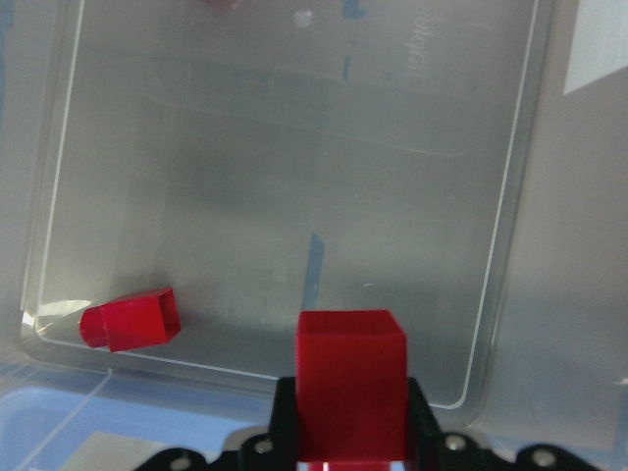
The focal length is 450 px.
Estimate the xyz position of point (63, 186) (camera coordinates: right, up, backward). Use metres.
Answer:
(-0.175, 0.033, -0.311)

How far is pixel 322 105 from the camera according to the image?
1.004 feet

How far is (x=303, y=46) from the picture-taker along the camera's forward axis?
11.98 inches

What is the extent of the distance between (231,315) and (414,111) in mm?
187

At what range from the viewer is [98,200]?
31.1 cm

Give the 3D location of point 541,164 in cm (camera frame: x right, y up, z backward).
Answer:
(14.7, 4.7, -30.0)

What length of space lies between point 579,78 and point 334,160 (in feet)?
0.530

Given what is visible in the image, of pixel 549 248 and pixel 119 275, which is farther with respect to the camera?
pixel 119 275

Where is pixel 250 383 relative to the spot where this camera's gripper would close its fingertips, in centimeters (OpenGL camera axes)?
(-5.9, -4.5, -15.6)

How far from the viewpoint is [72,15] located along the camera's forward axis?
0.304 metres

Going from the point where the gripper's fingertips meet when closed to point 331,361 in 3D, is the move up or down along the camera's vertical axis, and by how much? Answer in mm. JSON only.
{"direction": "up", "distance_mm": 21}

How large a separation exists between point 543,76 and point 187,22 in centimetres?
24.0

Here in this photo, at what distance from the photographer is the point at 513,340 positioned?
11.91 inches

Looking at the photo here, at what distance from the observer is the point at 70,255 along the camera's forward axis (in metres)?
0.313

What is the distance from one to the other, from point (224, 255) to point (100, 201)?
92 millimetres

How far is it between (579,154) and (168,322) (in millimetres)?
276

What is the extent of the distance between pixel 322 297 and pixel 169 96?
0.172 meters

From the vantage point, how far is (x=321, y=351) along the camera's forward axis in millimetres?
134

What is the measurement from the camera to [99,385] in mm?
308

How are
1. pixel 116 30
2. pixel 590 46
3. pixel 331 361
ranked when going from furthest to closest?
1. pixel 116 30
2. pixel 590 46
3. pixel 331 361

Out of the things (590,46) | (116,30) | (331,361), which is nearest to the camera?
(331,361)

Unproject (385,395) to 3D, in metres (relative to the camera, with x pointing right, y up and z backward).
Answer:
(0.020, -0.048, -0.135)

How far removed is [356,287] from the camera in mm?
311

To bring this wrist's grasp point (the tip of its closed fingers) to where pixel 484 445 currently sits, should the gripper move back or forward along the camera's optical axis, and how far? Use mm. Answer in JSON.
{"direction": "back", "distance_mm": 42}

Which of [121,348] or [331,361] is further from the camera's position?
[121,348]

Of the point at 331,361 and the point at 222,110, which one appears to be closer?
the point at 331,361

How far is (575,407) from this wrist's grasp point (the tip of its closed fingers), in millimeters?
164
